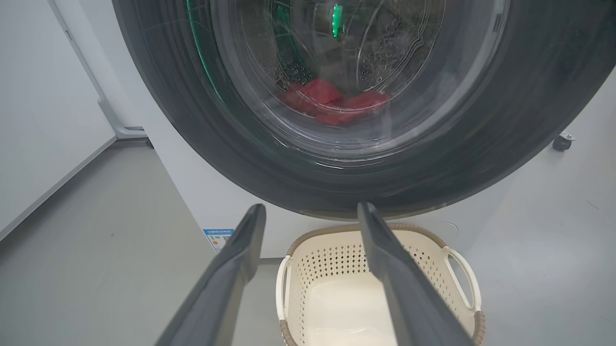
Q: the depth at the surface at (177, 218)? (in cm)
A: roughly 55.8 centimeters
Q: Estimate how far the surface at (177, 218) lies from the surface at (127, 236) in the physical scene. (in cm)
A: roughly 10.7 centimeters
Q: Is it the case that the surface at (127, 236) is closer to the camera than the surface at (285, 215)? Reply YES or NO.
A: NO
Q: Depth of the surface at (551, 321) from the viewer? (in cm)
A: roughly 45.9 centimeters
Q: How far is it from the surface at (551, 321) over to the surface at (149, 299)? (in cm)
A: roughly 80.8 centimeters
Q: I'd like the distance from the camera to the surface at (149, 299). (in cm)
A: roughly 42.4 centimeters
Q: How far apart, point to point, are the surface at (112, 316) and the surface at (325, 327)? (in cm)
A: roughly 37.8 centimeters
